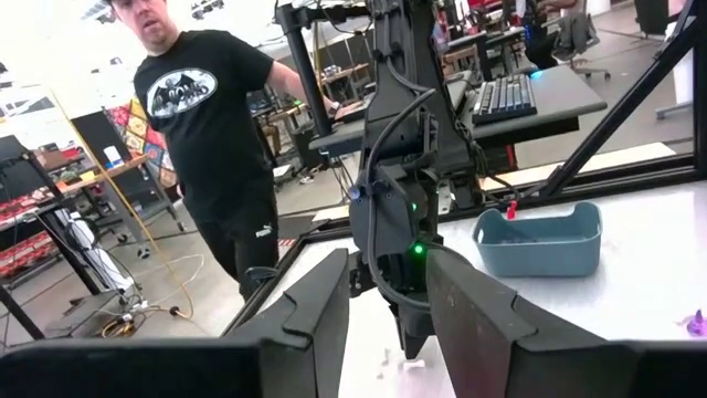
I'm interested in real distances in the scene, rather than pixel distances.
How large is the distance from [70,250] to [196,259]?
3.119 ft

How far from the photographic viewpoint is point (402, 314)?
0.333 m

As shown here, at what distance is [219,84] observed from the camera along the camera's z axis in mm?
1140

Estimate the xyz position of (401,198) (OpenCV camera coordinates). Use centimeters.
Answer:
(3.9, -0.3, 31.3)

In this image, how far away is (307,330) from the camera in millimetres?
60

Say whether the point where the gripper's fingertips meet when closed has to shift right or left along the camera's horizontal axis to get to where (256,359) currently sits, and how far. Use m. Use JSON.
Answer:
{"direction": "left", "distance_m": 0.020}

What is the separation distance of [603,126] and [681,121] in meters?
2.787

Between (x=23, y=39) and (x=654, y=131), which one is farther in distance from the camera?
(x=23, y=39)

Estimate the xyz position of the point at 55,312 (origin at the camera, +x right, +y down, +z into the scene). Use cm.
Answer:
(-264.7, 96.8, 311.4)

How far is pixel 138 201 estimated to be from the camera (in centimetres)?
424.9

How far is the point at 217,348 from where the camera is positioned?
1.38 inches

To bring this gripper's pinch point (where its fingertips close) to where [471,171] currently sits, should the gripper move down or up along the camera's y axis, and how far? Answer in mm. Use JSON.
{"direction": "up", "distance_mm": 74}

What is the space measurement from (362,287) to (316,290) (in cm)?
30.6

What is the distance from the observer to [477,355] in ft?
0.236

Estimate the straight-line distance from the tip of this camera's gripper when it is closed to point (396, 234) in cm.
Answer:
20.9

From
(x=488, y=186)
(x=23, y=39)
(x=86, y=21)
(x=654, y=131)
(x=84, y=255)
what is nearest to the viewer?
(x=488, y=186)

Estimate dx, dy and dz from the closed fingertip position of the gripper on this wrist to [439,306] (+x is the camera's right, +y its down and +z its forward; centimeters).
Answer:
(1.1, 0.8, -1.7)

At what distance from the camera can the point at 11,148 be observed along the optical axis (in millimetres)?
2418

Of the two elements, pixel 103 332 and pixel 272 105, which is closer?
pixel 103 332

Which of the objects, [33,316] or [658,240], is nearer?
[658,240]

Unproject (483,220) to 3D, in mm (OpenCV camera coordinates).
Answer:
(191, 28, 540)

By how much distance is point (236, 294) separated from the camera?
2.479 meters

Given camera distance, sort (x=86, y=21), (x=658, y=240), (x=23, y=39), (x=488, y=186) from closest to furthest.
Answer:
1. (x=658, y=240)
2. (x=488, y=186)
3. (x=23, y=39)
4. (x=86, y=21)

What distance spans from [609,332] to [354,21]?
3.730 ft

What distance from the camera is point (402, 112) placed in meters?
0.371

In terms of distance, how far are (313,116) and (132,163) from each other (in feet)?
11.524

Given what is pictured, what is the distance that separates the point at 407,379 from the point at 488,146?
69.1 cm
